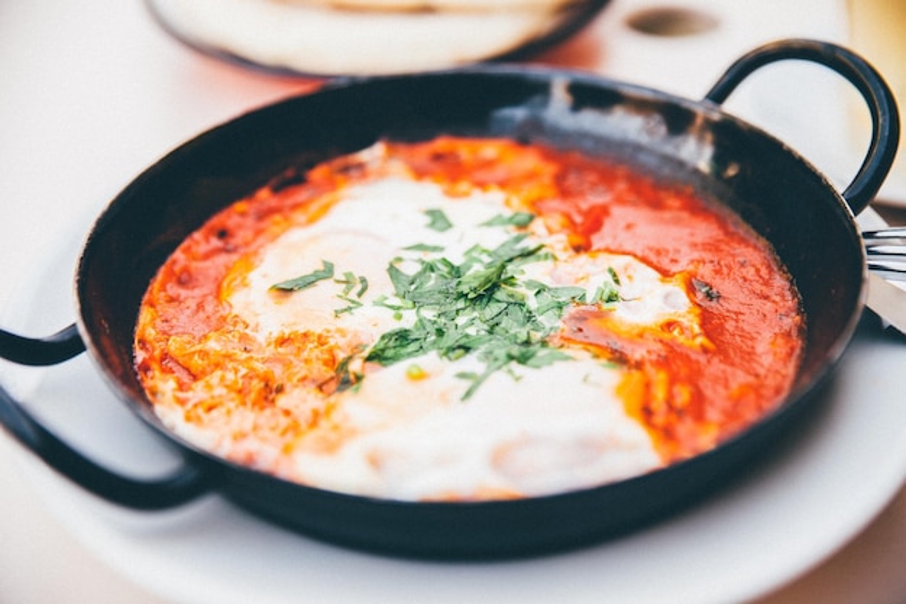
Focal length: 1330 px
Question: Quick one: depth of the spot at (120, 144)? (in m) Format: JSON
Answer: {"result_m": 0.486}

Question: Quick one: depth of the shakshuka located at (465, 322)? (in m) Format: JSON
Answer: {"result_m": 0.343}

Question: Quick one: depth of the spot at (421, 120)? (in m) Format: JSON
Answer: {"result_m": 0.425}

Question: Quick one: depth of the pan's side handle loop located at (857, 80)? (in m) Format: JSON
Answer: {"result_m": 0.346}

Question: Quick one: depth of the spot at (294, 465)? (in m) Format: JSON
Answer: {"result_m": 0.301}

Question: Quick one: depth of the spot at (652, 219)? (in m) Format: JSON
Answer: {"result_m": 0.385}

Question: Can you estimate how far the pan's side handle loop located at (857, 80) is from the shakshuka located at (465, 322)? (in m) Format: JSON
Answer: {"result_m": 0.120}

